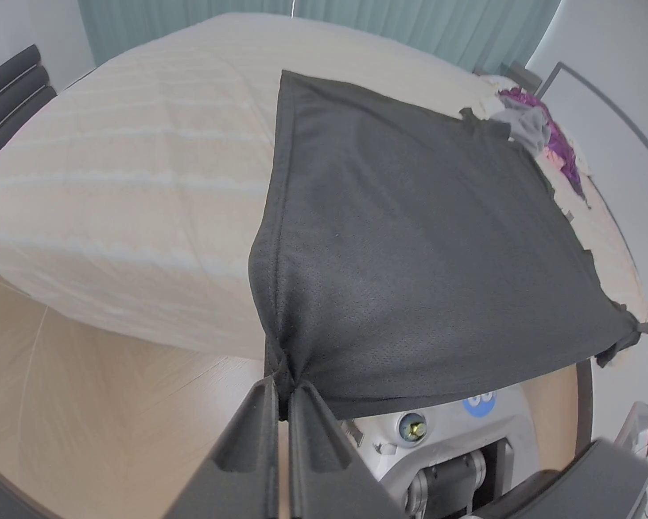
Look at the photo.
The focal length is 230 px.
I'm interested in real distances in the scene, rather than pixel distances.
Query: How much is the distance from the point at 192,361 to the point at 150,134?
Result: Somewhere around 19.0 in.
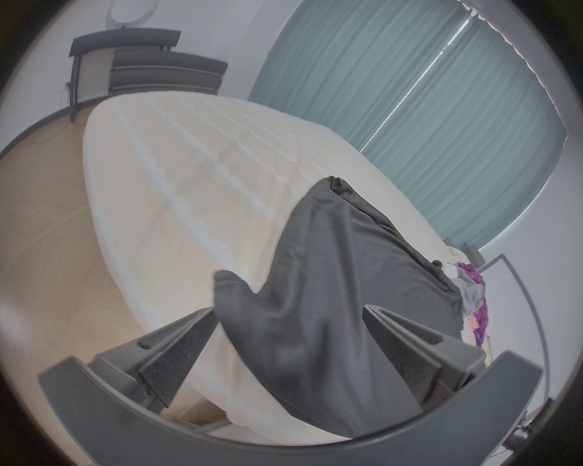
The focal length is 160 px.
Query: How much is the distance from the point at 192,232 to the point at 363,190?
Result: Somewhere around 17.5 in.
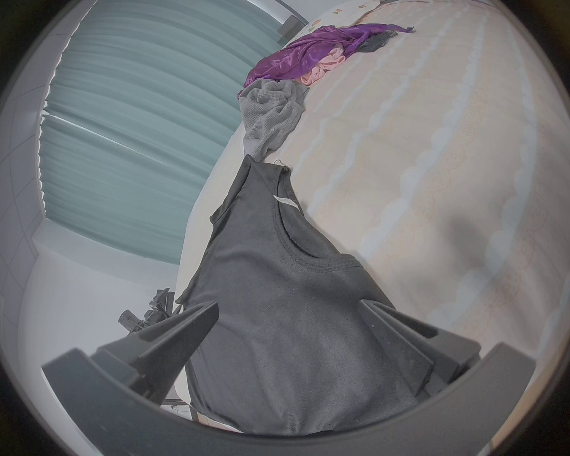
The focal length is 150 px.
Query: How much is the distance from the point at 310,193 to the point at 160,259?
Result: Somewhere around 113.0 in.
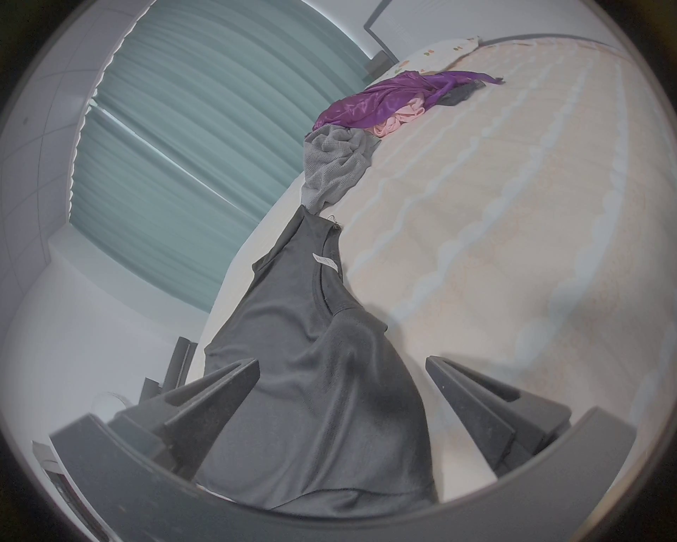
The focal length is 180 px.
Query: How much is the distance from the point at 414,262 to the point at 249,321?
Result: Somewhere around 12.8 in.
